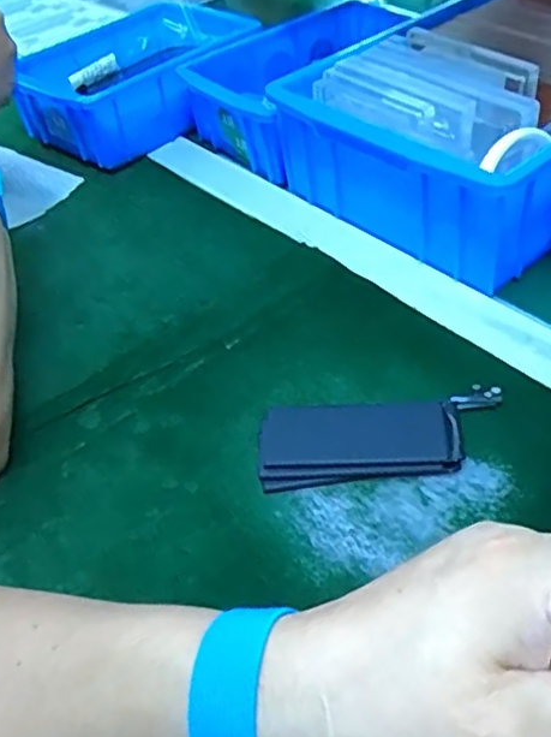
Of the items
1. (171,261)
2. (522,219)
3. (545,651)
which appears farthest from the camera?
(171,261)

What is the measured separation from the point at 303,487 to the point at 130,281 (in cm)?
20.8

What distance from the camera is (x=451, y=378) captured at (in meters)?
0.378

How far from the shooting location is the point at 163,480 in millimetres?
356

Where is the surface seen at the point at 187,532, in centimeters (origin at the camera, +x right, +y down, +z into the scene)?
(-4.1, 7.6, 33.4)

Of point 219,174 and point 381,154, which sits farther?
point 219,174

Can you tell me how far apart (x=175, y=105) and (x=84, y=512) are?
1.304 feet

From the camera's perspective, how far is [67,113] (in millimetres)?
586

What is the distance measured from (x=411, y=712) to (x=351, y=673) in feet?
0.054

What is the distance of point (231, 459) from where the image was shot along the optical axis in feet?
1.181

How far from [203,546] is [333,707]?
0.165 meters

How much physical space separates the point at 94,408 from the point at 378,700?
0.268 meters

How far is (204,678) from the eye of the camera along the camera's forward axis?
0.622 feet

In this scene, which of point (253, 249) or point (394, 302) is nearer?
point (394, 302)

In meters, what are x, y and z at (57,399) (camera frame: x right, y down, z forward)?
(-0.123, 0.018, 0.406)

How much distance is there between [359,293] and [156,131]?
0.287 meters

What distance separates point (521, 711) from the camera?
0.162 meters

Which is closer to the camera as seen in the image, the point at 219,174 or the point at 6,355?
the point at 6,355

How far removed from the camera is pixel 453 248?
43.2 centimetres

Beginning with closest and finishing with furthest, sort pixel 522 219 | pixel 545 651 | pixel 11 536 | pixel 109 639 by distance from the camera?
pixel 545 651 → pixel 109 639 → pixel 11 536 → pixel 522 219

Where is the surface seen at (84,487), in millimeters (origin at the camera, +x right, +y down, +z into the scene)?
(-95, 59, 359)

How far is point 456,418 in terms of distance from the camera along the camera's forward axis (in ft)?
1.164

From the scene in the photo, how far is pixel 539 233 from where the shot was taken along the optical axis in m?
0.426
